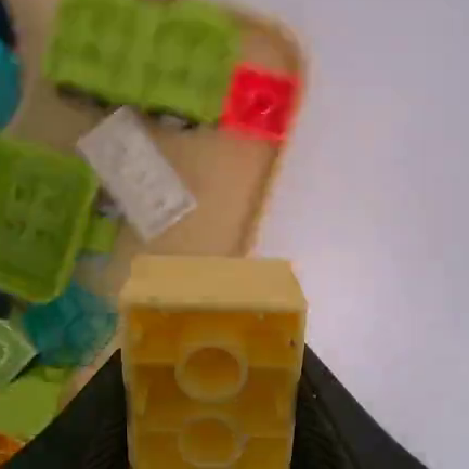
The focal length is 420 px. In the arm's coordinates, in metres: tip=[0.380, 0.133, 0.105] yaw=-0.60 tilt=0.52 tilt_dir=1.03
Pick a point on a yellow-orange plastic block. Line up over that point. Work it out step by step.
Yellow-orange plastic block: at (211, 356)
Spot straight below the gripper: (211, 366)
Error right in the picture ≈ 0.001 m
Error up in the picture ≈ 0.008 m
Picture right, in the arm's axes = (cos(yaw), sin(yaw)) = (cos(-0.60), sin(-0.60)) = (0.825, -0.565)
Picture up, in the arm's axes = (-sin(yaw), cos(yaw)) = (0.565, 0.825)
Move = error right × picture right + error up × picture up = 0.001 × (0.825, -0.565) + 0.008 × (0.565, 0.825) = (0.005, 0.006) m
New position = tip + move = (0.380, 0.133) + (0.005, 0.006) = (0.385, 0.139) m
Distance to move = √(0.005² + 0.006²) = 0.008 m
Lined up already (within 0.02 m)? 0.008 < 0.02, so yes
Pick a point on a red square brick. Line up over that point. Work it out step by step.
Red square brick: at (261, 103)
Spot straight below the gripper: (211, 366)
Error right in the picture ≈ 0.022 m
Error up in the picture ≈ 0.095 m
Picture right, in the arm's axes = (cos(yaw), sin(yaw)) = (cos(-0.60), sin(-0.60)) = (0.825, -0.565)
Picture up, in the arm's axes = (-sin(yaw), cos(yaw)) = (0.565, 0.825)
Move = error right × picture right + error up × picture up = 0.022 × (0.825, -0.565) + 0.095 × (0.565, 0.825) = (0.072, 0.066) m
New position = tip + move = (0.380, 0.133) + (0.072, 0.066) = (0.452, 0.199) m
Distance to move = √(0.072² + 0.066²) = 0.098 m
Lined up already (within 0.02 m)? 0.098 ≥ 0.02, so no
